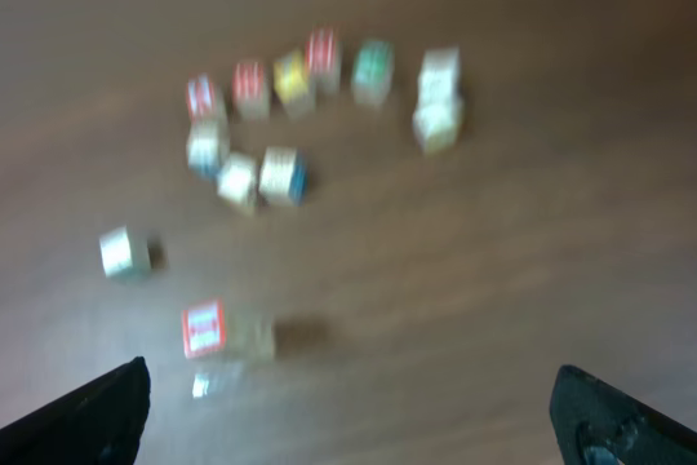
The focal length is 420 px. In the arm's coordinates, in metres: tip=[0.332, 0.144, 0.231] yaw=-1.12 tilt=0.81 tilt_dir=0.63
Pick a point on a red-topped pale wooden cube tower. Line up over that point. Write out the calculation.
Red-topped pale wooden cube tower: pixel (323, 51)
Going straight down, the gripper lands at: (410, 390)
Gap right in the picture ≈ -0.070 m
Gap up in the picture ≈ 0.321 m
Picture right, in the arm's axes = (cos(yaw), sin(yaw)) = (cos(-1.12), sin(-1.12)) = (0.436, -0.900)
Picture up, in the arm's axes = (-sin(yaw), cos(yaw)) = (0.900, 0.436)
Move = gap right × picture right + gap up × picture up = -0.070 × (0.436, -0.900) + 0.321 × (0.900, 0.436) = (0.258, 0.203) m
Goal = tip + move = (0.332, 0.144) + (0.258, 0.203) = (0.590, 0.347) m
Length of the move = √(0.258² + 0.203²) = 0.328 m
Lined up before moving (within 0.02 m)? 0.328 ≥ 0.02, so no
